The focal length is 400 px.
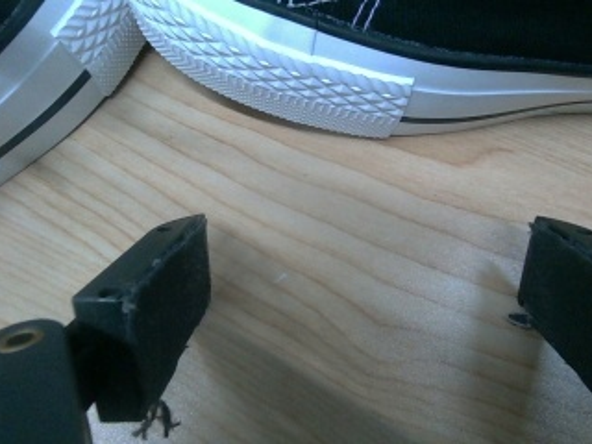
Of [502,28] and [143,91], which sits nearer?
[502,28]

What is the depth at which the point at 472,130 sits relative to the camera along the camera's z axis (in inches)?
4.86

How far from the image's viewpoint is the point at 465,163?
0.388ft

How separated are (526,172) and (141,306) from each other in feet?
0.359

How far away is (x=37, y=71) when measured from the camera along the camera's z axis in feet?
0.370

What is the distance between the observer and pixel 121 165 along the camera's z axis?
0.416ft

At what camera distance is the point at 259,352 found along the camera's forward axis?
0.321ft

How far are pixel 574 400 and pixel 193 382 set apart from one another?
88 millimetres

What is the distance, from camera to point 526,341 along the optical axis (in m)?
0.094

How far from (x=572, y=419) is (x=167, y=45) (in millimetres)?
138

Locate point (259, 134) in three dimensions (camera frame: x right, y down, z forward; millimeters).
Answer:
(-11, -28, 129)

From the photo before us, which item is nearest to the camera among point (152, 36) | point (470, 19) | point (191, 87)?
point (470, 19)

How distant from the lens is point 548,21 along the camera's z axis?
0.087 meters

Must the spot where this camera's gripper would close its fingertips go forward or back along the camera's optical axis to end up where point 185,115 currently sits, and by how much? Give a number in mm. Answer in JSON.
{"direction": "forward", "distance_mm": 23}

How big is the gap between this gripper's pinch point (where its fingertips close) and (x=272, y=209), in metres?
0.026

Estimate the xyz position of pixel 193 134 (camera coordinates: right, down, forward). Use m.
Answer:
(-0.032, -0.028, 0.131)

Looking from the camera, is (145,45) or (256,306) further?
(145,45)

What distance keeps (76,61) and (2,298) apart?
68mm

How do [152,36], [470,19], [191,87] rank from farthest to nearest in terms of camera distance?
1. [191,87]
2. [152,36]
3. [470,19]

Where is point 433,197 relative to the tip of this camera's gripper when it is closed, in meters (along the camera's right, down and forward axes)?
(0.023, -0.014, 0.002)

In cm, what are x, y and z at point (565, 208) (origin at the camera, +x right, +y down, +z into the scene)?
(7.7, -0.4, 10.9)

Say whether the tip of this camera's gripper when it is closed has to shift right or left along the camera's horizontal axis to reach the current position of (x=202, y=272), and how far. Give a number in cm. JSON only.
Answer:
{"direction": "left", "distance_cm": 3.7}

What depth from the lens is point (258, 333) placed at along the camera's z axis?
0.328 feet

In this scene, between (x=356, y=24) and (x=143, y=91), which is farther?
(x=143, y=91)

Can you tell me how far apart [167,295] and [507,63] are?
3.67 inches

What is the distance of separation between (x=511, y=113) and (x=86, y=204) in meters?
0.128

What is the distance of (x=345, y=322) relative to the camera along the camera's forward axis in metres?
0.100
